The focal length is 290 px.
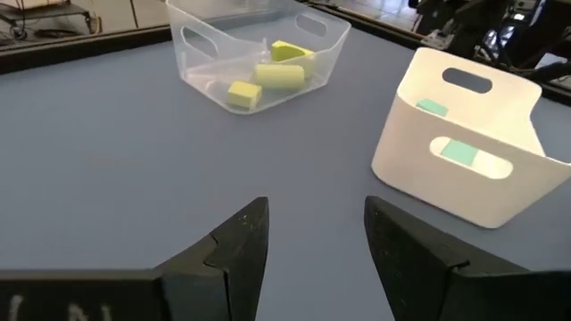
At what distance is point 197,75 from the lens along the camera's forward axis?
1.059 feet

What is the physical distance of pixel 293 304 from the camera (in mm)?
168

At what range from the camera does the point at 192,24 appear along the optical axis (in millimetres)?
284

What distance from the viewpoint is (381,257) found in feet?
0.288

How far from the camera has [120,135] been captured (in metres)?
0.241

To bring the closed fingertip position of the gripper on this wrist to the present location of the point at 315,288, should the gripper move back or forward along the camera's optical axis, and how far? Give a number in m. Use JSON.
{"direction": "forward", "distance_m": 0.069}

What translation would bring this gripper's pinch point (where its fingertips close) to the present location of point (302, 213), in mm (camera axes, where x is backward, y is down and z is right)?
(-114, 20, 1)

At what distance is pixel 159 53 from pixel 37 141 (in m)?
0.209

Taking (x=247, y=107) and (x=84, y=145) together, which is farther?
(x=247, y=107)

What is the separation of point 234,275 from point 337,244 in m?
0.155

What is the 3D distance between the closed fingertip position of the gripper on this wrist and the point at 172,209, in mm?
127

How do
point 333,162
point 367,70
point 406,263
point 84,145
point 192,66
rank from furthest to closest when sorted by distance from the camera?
point 367,70 > point 192,66 > point 333,162 > point 84,145 > point 406,263

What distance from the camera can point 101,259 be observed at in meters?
0.163

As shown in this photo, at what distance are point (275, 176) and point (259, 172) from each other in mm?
14

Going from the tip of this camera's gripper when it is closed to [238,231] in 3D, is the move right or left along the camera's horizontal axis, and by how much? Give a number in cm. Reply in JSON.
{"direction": "left", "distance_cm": 2.3}

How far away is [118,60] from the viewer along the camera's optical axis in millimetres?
342

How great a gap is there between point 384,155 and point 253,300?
0.678ft

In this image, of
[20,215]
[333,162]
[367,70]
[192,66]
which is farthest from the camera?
[367,70]

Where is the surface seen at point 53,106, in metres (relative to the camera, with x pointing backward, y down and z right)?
(-0.249, -0.050, -0.205)

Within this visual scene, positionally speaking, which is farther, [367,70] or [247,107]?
[367,70]

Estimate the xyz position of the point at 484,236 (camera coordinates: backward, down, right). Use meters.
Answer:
(-0.252, 0.065, 0.174)

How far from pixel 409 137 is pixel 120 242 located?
219 mm

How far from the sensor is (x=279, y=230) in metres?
0.207

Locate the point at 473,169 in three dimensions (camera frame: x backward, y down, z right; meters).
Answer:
(-0.224, 0.005, 0.145)

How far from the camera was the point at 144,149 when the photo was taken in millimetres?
236

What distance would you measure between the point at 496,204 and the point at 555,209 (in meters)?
0.143

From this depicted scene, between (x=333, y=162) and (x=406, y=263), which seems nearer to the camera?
(x=406, y=263)
